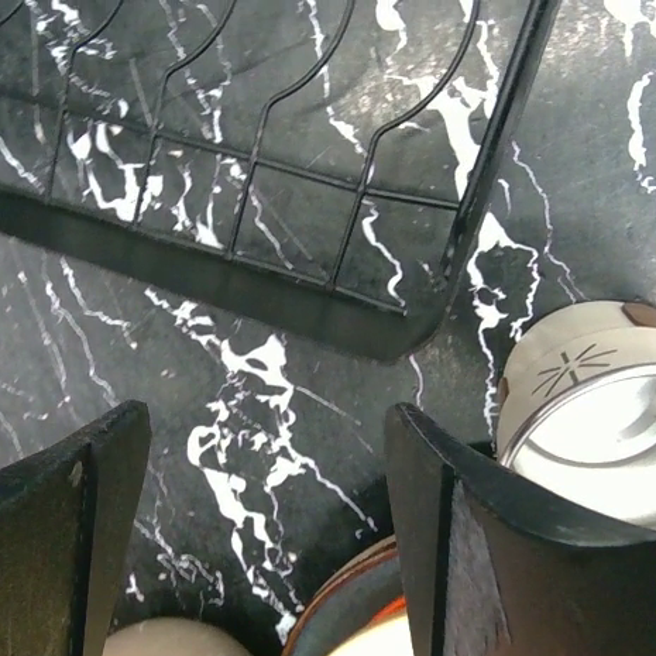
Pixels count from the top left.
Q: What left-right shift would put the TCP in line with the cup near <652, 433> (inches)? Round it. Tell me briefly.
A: Probably 5 inches right.
